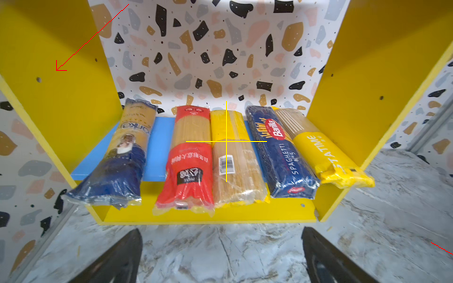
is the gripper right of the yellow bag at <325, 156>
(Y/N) N.
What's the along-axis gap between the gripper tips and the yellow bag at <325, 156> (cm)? 17.5 centimetres.
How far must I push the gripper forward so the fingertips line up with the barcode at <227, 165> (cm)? 14.9 centimetres.
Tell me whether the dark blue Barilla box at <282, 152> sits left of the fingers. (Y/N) N.
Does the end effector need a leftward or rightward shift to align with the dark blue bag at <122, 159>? Left.
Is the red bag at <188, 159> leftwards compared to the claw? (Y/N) Y.
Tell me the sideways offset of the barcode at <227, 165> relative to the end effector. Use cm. Right by 0.9 centimetres.
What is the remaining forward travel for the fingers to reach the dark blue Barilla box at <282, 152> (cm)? 17.1 centimetres.
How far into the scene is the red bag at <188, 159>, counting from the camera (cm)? 23.8 centimetres.
